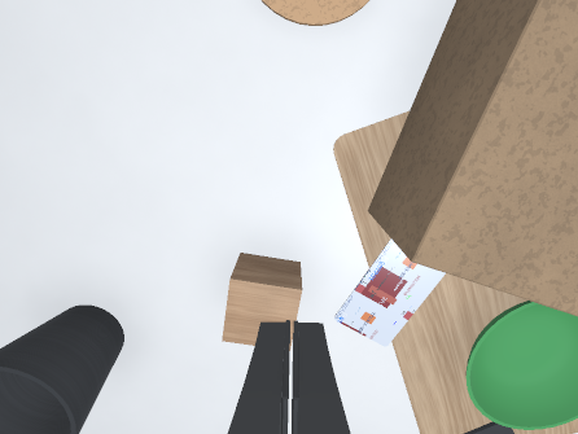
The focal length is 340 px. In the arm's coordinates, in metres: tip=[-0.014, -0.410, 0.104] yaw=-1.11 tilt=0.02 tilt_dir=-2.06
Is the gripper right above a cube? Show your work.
Cube: at (261, 296)
Spot straight below the gripper: (291, 207)
Offset right in the image ≈ -0.019 m
Offset up in the image ≈ -0.047 m
Image right, in the arm's axes = (cos(yaw), sin(yaw)) = (cos(-1.11), sin(-1.11)) = (0.445, -0.896)
Image up, in the arm's axes = (-sin(yaw), cos(yaw)) = (0.896, 0.445)
Move = offset right × image right + offset up × image up = -0.019 × (0.445, -0.896) + (-0.047) × (0.896, 0.445) = (-0.051, -0.004) m
Goal = tip + move = (-0.014, -0.410) + (-0.051, -0.004) = (-0.065, -0.414) m
Distance to move = √((-0.051)² + (-0.004)²) = 0.051 m
Lined up (within 0.02 m)? 0.051 ≥ 0.02, so no
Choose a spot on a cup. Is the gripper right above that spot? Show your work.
Cup: at (20, 406)
Spot straight below the gripper: (291, 207)
Offset right in the image ≈ -0.189 m
Offset up in the image ≈ -0.133 m
Image right, in the arm's axes = (cos(yaw), sin(yaw)) = (cos(-1.11), sin(-1.11)) = (0.445, -0.896)
Image up, in the arm's axes = (-sin(yaw), cos(yaw)) = (0.896, 0.445)
Move = offset right × image right + offset up × image up = -0.189 × (0.445, -0.896) + (-0.133) × (0.896, 0.445) = (-0.203, 0.110) m
Goal = tip + move = (-0.014, -0.410) + (-0.203, 0.110) = (-0.217, -0.300) m
Distance to move = √((-0.203)² + 0.110²) = 0.231 m
Lined up (within 0.02 m)? 0.231 ≥ 0.02, so no
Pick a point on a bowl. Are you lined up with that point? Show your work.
Bowl: at (543, 367)
Spot straight below the gripper: (291, 207)
Offset right in the image ≈ 0.218 m
Offset up in the image ≈ -0.136 m
Image right, in the arm's axes = (cos(yaw), sin(yaw)) = (cos(-1.11), sin(-1.11)) = (0.445, -0.896)
Image up, in the arm's axes = (-sin(yaw), cos(yaw)) = (0.896, 0.445)
Move = offset right × image right + offset up × image up = 0.218 × (0.445, -0.896) + (-0.136) × (0.896, 0.445) = (-0.025, -0.256) m
Goal = tip + move = (-0.014, -0.410) + (-0.025, -0.256) = (-0.039, -0.666) m
Distance to move = √((-0.025)² + (-0.256)²) = 0.257 m
Lined up (within 0.02 m)? 0.257 ≥ 0.02, so no
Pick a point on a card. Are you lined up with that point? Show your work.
Card: at (388, 296)
Spot straight below the gripper: (291, 207)
Offset right in the image ≈ 0.078 m
Offset up in the image ≈ -0.071 m
Image right, in the arm's axes = (cos(yaw), sin(yaw)) = (cos(-1.11), sin(-1.11)) = (0.445, -0.896)
Image up, in the arm's axes = (-sin(yaw), cos(yaw)) = (0.896, 0.445)
Move = offset right × image right + offset up × image up = 0.078 × (0.445, -0.896) + (-0.071) × (0.896, 0.445) = (-0.029, -0.101) m
Goal = tip + move = (-0.014, -0.410) + (-0.029, -0.101) = (-0.043, -0.511) m
Distance to move = √((-0.029)² + (-0.101)²) = 0.105 m
Lined up (within 0.02 m)? 0.105 ≥ 0.02, so no
